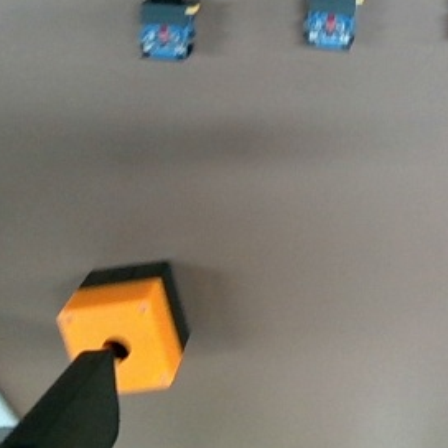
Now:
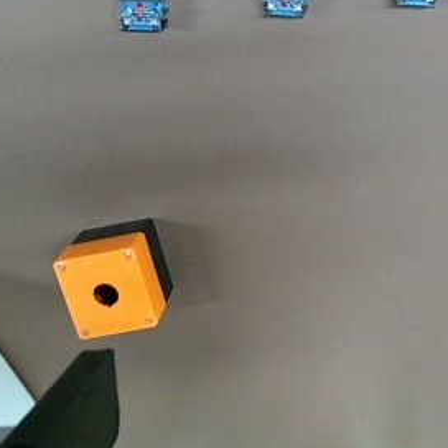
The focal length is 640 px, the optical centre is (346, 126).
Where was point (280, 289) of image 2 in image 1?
[308, 340]
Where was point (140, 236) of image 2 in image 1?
[156, 283]
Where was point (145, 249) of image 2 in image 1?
[161, 299]
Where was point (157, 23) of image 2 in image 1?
[182, 50]
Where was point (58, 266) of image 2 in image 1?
[65, 317]
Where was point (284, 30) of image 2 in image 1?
[327, 62]
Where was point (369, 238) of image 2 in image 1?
[409, 290]
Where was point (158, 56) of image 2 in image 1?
[182, 85]
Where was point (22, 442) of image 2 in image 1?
on the gripper
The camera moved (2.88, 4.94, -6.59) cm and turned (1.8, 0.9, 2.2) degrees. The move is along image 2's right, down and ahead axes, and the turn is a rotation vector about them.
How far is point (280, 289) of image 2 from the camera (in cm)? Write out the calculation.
In image 1: (308, 340)
Lens distortion: small
With the camera's turn undone = (308, 340) rotated by (-1.8, -0.9, -2.2) degrees = (306, 364)
Disparity in y = 364 - 289 = 75 px
Pixels from centre = 364 - 126 = 238 px
Depth = (focal length * move down - pixels from centre * move ahead) / disparity = (640 * 4.94 - 238 * (-6.59)) / 75 = (3161.6 - (-1568.42)) / 75 = 4730.02 / 75 = 63.1 cm
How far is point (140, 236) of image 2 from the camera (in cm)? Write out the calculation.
In image 1: (156, 283)
Lens distortion: small
With the camera's turn undone = (156, 283) rotated by (-1.8, -0.9, -2.2) degrees = (150, 313)
Disparity in y = 313 - 236 = 77 px
Pixels from centre = 313 - 126 = 187 px
Depth = (focal length * move down - pixels from centre * move ahead) / disparity = (640 * 4.94 - 187 * (-6.59)) / 77 = (3161.6 - (-1232.33)) / 77 = 4393.93 / 77 = 57.1 cm
